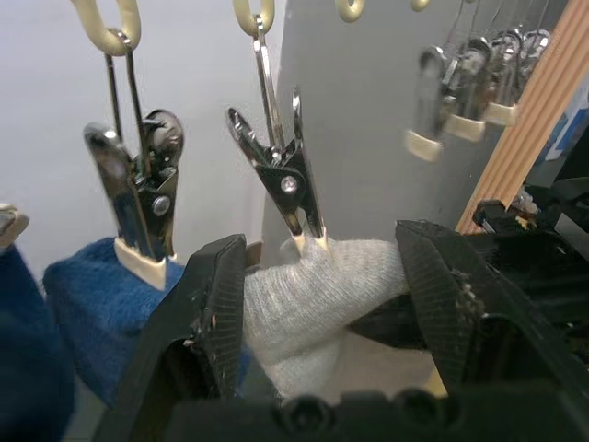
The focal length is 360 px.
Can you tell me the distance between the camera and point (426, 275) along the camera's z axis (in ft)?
0.278

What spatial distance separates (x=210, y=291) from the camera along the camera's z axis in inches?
2.90

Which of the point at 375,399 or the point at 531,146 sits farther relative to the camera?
the point at 531,146

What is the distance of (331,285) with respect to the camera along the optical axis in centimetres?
10.1

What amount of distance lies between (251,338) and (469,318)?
0.194 ft

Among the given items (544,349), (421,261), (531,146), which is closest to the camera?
(544,349)

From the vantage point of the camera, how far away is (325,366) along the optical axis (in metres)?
0.115

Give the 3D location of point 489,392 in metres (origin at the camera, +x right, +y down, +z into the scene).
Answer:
(0.028, 0.026, 0.054)

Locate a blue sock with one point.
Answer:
[92, 285]

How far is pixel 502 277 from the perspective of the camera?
7.3 cm

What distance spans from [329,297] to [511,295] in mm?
46

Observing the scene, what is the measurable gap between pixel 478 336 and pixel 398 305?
59 millimetres

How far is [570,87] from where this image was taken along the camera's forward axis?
41.6 cm

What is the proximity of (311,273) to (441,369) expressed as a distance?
4.0cm

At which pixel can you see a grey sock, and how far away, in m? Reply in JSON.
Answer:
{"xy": [314, 285], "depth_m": 0.101}

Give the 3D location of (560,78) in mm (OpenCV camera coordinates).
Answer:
(300, -160, 420)

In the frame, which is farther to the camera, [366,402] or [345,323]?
[345,323]

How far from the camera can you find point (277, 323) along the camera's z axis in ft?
0.336

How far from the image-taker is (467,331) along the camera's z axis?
0.220ft
